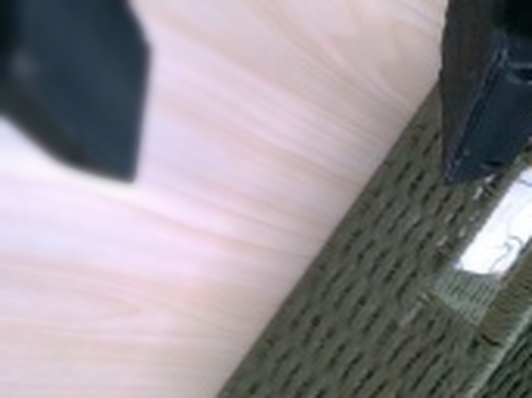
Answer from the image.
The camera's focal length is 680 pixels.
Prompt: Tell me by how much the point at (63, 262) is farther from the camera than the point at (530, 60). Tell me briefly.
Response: Something like 24.1 centimetres.

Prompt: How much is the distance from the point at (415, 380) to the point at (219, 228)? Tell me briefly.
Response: Roughly 12.3 centimetres.

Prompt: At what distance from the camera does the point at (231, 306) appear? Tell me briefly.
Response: About 37.8 centimetres from the camera.

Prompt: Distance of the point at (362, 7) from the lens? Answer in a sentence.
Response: That's 31.4 centimetres.

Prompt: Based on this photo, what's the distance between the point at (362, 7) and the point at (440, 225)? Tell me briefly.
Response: Close to 11.7 centimetres.

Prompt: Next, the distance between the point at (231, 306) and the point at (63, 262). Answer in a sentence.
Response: My estimate is 10.4 centimetres.

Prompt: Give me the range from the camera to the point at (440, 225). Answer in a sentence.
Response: The camera is 34.3 centimetres from the point at (440, 225).

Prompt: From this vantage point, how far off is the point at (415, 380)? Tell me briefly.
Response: Maybe 33.1 centimetres.

